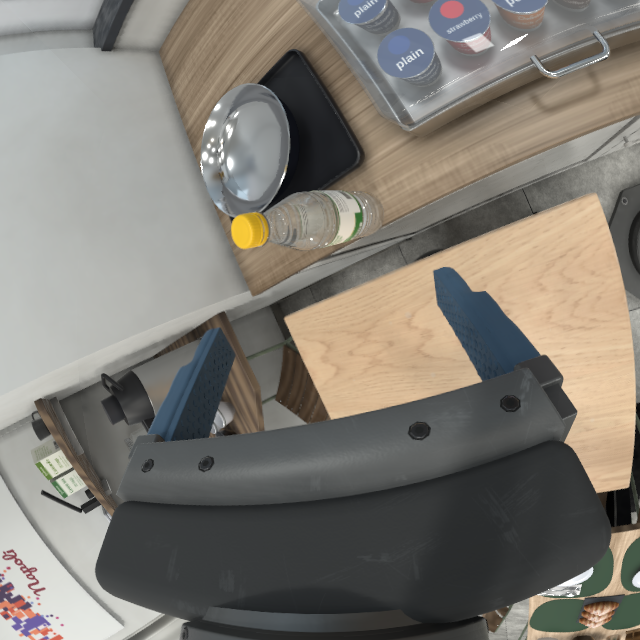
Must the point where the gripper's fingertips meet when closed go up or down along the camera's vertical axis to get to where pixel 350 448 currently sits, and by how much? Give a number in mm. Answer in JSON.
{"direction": "down", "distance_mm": 29}

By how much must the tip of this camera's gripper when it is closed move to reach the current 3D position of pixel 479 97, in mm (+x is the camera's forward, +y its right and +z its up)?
(83, 165, 233)

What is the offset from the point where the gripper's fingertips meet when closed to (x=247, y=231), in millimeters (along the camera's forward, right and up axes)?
(96, -65, 73)

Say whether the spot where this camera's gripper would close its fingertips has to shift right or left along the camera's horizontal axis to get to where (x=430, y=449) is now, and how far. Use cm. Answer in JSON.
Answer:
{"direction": "right", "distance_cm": 1.8}

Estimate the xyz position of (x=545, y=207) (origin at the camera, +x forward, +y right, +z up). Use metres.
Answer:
(0.884, 0.836, 0.417)

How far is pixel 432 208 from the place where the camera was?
2.047 ft

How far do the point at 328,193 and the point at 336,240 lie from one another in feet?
0.17

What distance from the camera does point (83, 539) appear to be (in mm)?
819

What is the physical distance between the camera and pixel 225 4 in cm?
39.2

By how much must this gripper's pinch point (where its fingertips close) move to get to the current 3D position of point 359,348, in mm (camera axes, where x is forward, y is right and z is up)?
(372, 64, -51)

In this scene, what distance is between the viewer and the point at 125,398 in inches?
25.33

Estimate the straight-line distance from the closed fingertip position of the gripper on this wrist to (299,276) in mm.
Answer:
701

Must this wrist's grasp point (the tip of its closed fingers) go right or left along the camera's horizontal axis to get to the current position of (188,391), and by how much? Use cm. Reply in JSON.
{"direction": "left", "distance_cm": 5.8}

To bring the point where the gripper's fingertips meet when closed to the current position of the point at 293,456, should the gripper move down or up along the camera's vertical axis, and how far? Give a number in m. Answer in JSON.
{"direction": "down", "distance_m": 0.032}

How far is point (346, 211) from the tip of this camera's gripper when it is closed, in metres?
0.20

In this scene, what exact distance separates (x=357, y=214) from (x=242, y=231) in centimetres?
14.5

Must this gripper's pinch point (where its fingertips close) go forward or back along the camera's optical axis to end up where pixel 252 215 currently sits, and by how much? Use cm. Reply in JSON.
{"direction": "forward", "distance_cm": 9.8}

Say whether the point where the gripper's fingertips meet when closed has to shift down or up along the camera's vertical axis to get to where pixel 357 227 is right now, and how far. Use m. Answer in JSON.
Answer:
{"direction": "up", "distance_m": 0.105}

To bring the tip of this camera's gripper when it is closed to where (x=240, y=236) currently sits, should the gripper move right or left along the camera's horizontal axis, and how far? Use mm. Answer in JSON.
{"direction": "left", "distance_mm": 73}
